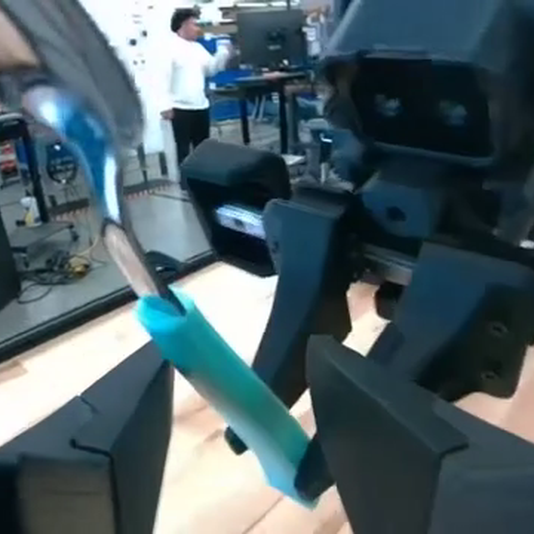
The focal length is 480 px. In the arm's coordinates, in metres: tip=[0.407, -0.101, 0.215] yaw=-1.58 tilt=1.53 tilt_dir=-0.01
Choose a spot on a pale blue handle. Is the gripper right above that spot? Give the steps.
Pale blue handle: pixel (192, 346)
Where the gripper would land: (243, 385)
Offset right in the image ≈ -0.011 m
Offset up in the image ≈ -0.014 m, ignoring height (the point only appears above the landing spot because of the viewpoint)
Image right, in the arm's axes = (cos(yaw), sin(yaw)) = (cos(-1.58), sin(-1.58)) = (-0.009, -1.000)
Image up, in the arm's axes = (-sin(yaw), cos(yaw)) = (1.000, -0.009)
Move = offset right · image right + offset up · image up = -0.011 · (-0.009, -1.000) + (-0.014) · (1.000, -0.009) = (-0.014, 0.011) m
Goal = tip + move = (0.407, -0.101) + (-0.014, 0.011) = (0.393, -0.090) m
Distance to move = √((-0.014)² + 0.011²) = 0.018 m
Lined up (within 0.02 m)? 0.018 < 0.02, so yes
